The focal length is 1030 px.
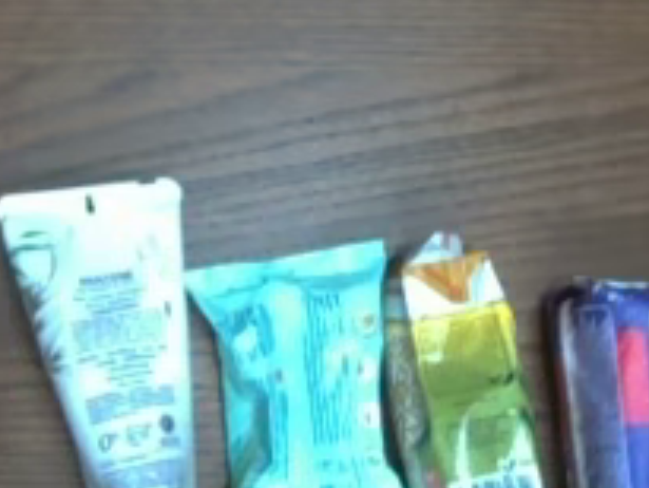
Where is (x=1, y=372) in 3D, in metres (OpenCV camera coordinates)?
(-0.132, 0.052, 0.425)

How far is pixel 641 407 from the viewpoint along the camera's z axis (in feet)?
1.37

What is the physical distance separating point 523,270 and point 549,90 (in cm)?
8.9

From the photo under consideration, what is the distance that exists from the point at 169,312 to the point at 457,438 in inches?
4.88

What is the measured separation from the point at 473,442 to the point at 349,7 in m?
0.20

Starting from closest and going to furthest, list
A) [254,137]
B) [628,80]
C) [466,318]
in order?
[466,318]
[254,137]
[628,80]

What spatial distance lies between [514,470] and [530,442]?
14mm

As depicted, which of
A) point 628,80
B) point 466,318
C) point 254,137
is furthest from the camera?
point 628,80

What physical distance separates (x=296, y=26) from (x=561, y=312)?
17.5cm

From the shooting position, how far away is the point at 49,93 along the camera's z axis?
44.2 cm

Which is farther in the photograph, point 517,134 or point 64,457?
point 517,134

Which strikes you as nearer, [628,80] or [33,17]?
[33,17]

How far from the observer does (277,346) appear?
1.395 ft

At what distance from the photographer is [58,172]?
439 millimetres

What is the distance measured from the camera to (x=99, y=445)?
0.39m

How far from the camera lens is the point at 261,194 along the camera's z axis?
45.7 cm

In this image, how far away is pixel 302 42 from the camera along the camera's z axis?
46.9cm

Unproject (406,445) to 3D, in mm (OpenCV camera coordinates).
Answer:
(33, 81, 426)

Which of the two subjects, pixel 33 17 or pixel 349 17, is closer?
pixel 33 17

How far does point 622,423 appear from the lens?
16.46 inches

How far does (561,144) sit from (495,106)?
0.04m

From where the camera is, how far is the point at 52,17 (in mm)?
446

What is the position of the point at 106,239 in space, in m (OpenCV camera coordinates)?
(-0.089, -0.003, 0.418)
